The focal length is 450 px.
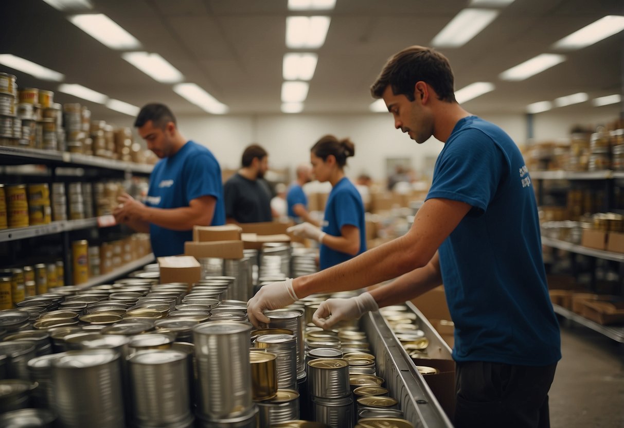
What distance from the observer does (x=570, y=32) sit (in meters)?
5.82

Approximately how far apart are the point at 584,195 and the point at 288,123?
26.5 feet

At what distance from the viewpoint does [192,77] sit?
791cm

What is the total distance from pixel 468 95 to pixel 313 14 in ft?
19.9

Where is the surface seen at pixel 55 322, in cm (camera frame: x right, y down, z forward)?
(-67, 28, 118)

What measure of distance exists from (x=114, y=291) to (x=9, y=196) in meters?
1.40

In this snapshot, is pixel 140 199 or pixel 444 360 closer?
pixel 444 360

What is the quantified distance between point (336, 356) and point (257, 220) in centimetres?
316

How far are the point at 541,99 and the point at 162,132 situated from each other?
403 inches

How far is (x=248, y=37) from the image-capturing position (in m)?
5.89

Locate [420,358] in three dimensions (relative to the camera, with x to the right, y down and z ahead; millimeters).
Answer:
(395, 529, 1652)

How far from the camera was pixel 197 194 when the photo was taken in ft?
9.13

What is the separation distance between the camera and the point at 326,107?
1168cm

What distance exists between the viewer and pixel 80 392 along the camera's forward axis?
77 centimetres

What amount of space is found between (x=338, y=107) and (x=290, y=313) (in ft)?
35.6

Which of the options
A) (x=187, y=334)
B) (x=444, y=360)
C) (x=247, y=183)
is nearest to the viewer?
(x=187, y=334)

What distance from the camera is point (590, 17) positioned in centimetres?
532

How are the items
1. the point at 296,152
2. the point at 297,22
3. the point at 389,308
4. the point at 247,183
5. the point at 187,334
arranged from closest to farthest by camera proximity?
the point at 187,334 → the point at 389,308 → the point at 247,183 → the point at 297,22 → the point at 296,152

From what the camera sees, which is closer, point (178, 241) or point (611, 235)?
point (178, 241)

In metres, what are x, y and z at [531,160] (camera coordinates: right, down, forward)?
(3.41, -0.83, 7.04)

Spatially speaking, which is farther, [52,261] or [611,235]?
[611,235]

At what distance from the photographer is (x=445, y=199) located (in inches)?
48.8

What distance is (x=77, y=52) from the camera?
6.33 meters
